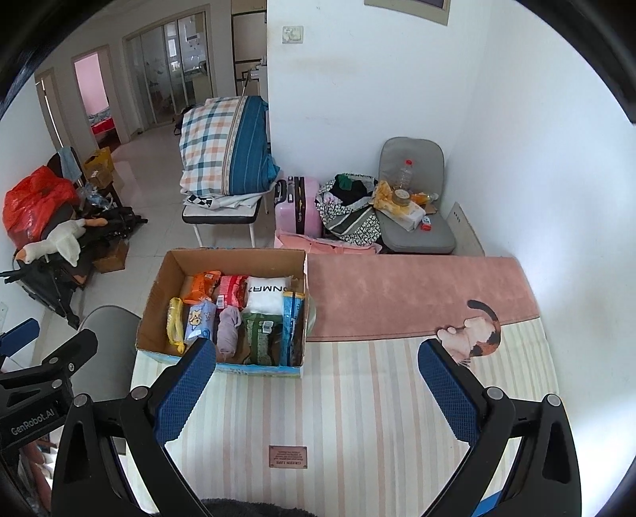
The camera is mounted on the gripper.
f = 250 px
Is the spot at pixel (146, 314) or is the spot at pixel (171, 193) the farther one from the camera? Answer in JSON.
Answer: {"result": "spot at pixel (171, 193)"}
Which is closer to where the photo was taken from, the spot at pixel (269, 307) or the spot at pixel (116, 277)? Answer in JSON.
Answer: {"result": "spot at pixel (269, 307)"}
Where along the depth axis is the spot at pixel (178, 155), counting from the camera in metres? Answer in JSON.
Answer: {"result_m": 2.43}
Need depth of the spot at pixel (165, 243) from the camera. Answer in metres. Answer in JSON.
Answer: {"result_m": 1.60}
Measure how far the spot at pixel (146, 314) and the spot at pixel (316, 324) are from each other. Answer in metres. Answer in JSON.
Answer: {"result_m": 0.38}
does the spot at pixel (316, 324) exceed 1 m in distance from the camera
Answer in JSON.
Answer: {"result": false}
